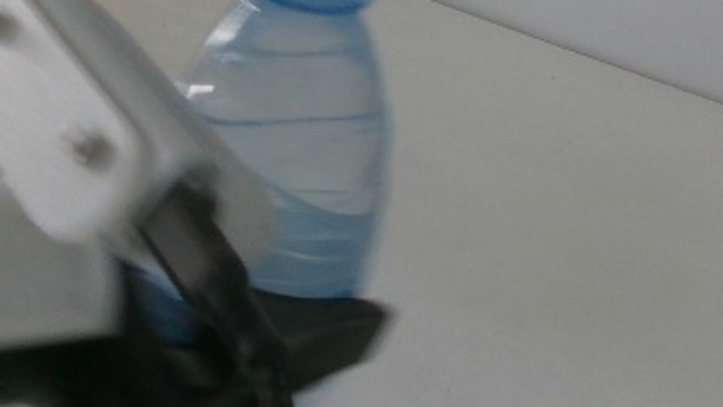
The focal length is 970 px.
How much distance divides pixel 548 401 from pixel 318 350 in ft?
0.66

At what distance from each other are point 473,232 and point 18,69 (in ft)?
1.08

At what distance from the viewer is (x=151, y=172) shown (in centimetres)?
18.3

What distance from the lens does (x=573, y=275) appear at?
0.47 meters

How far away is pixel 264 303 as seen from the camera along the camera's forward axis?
24.1 cm

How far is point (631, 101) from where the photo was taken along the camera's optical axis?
52.5 cm

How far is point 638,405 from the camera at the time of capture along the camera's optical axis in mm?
425

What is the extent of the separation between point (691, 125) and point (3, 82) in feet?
1.33

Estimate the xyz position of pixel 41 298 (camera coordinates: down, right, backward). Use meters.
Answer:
(0.021, -0.069, -0.219)

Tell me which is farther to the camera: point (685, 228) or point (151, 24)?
point (151, 24)

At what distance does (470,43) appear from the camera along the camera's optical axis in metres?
0.57

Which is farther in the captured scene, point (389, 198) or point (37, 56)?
point (389, 198)

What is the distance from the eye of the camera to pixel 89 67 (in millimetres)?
187

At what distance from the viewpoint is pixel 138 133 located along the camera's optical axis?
0.602 feet

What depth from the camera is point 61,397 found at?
0.23 metres

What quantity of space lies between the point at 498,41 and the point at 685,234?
166 mm

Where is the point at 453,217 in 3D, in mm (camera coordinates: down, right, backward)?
(7, 48, -499)

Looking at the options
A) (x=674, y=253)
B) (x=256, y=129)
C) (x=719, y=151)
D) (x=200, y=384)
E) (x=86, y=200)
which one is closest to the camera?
(x=86, y=200)

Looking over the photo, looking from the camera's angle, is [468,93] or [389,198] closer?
[389,198]

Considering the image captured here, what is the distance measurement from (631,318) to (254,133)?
0.834ft

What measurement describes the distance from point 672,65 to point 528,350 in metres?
0.19

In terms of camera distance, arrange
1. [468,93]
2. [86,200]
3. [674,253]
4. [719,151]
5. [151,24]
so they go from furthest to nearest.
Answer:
1. [151,24]
2. [468,93]
3. [719,151]
4. [674,253]
5. [86,200]

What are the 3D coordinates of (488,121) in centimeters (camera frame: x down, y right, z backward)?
(-4.6, 7.0, -53.3)
